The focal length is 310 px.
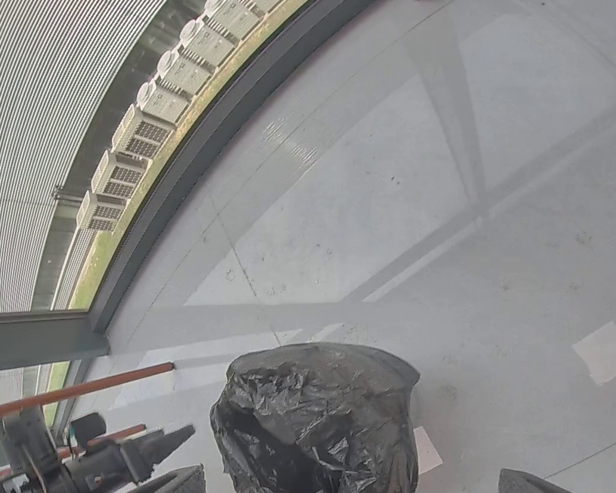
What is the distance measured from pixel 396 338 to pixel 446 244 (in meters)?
0.172

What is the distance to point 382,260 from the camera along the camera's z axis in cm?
51.1

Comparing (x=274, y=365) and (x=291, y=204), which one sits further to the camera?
(x=291, y=204)

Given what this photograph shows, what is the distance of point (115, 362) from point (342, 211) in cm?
101.7

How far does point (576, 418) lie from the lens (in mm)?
292

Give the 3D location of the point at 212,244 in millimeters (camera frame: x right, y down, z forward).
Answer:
(-229, -9, 755)

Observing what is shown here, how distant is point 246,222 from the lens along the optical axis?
0.701 m

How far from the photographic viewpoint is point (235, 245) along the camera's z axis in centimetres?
71.0

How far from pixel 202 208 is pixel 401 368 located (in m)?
0.654

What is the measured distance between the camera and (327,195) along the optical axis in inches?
23.27

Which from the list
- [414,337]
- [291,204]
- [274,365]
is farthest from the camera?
[291,204]

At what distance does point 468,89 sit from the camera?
47.0 cm

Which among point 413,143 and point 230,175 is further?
point 230,175

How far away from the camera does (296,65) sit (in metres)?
0.677

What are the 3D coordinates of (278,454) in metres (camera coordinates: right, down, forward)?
(-0.041, 0.232, 0.303)

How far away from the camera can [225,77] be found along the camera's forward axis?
711 mm

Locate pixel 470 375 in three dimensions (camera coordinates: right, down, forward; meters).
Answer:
(0.246, 0.187, 0.399)

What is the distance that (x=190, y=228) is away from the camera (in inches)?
32.06

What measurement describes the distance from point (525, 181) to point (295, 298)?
0.448m

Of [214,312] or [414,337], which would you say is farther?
[214,312]

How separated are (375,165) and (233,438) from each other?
1.571ft

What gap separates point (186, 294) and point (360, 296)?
1.618 feet

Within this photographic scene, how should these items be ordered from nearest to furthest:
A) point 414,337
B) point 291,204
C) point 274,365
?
point 274,365 → point 414,337 → point 291,204
